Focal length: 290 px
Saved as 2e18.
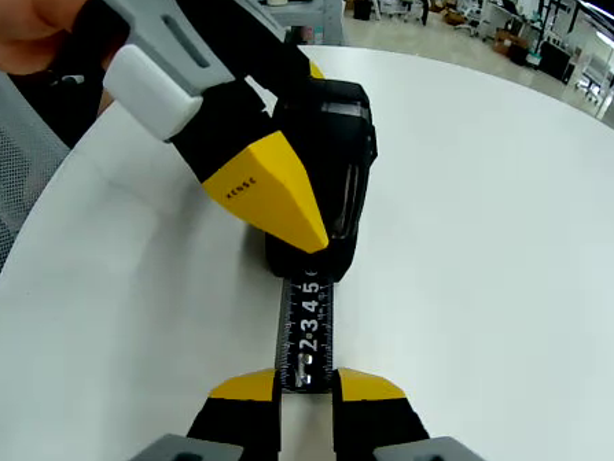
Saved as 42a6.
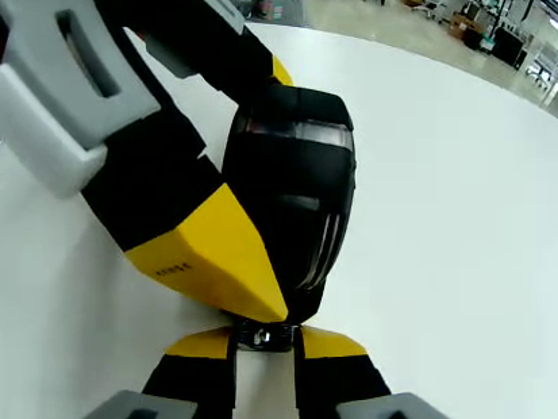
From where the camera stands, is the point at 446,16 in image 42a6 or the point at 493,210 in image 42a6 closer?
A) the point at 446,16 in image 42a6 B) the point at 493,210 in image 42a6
B)
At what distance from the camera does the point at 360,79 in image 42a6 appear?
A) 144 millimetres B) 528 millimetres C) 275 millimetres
C)
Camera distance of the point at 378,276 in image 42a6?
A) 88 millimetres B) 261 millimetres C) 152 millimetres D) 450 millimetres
C)
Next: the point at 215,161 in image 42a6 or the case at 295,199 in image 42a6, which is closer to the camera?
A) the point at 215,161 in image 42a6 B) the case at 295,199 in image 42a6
B)
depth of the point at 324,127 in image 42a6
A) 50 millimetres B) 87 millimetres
B)
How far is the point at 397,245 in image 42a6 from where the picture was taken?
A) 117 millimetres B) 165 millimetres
B)
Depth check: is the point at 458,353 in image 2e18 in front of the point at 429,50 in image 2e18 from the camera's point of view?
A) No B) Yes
B)
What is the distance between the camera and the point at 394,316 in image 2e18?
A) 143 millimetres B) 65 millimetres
A)
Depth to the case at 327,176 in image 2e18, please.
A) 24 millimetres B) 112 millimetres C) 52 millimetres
B)
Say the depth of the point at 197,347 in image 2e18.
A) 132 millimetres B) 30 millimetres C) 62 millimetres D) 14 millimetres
A)
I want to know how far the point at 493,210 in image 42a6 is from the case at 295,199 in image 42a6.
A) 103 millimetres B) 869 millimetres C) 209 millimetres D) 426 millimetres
C)
